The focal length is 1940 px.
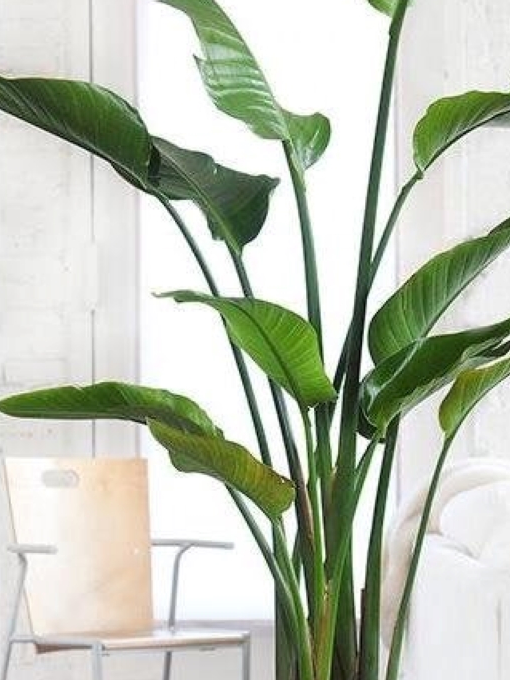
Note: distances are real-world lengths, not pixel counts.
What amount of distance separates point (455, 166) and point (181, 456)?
9.87 feet

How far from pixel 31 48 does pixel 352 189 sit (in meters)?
0.90

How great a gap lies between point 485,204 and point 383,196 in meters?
0.27

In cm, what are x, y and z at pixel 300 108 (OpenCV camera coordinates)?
(12, -60, 510)

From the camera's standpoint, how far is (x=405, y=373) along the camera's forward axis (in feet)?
6.90

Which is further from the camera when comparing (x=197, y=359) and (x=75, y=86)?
(x=197, y=359)

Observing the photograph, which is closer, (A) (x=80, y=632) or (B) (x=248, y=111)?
(B) (x=248, y=111)

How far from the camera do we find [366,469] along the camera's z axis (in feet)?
7.22

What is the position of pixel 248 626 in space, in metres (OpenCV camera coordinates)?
(-0.02, 0.74, 5.01)

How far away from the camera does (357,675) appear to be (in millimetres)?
2178

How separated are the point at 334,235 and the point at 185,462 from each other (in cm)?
303

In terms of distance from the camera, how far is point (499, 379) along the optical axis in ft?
6.98

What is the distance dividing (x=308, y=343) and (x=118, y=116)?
34 cm

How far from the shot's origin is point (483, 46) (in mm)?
4983

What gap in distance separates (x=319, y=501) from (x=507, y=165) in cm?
286

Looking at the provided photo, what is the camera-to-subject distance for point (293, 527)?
17.0 feet

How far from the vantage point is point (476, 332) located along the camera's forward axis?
209 centimetres

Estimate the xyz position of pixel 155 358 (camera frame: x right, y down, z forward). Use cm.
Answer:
(-26, 5, 505)

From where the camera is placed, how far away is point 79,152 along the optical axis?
195 inches

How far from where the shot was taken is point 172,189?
2307 millimetres
